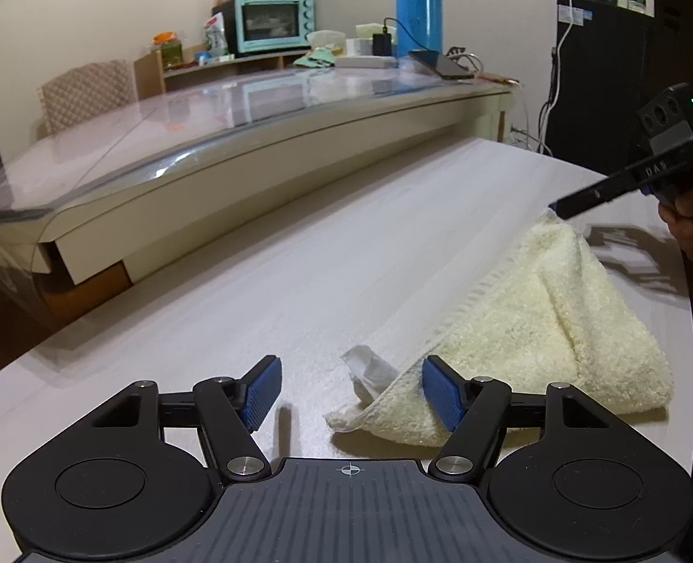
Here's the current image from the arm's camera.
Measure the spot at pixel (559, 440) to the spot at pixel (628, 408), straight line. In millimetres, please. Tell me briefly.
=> Roughly 116 mm.
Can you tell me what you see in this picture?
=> A cream-coloured cloth lies on a white tabletop in front of my black gripper with blue fingertips, while another black gripper reaches in from the right and a raised counter stands behind.
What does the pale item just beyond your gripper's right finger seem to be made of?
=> Soft, fuzzy fabric.
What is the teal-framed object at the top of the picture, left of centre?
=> It looks like a small toaster oven or microwave with a teal frame.
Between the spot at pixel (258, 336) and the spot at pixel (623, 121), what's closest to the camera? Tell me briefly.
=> The spot at pixel (258, 336).
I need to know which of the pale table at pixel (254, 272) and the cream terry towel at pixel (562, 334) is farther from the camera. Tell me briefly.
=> Looks like the pale table.
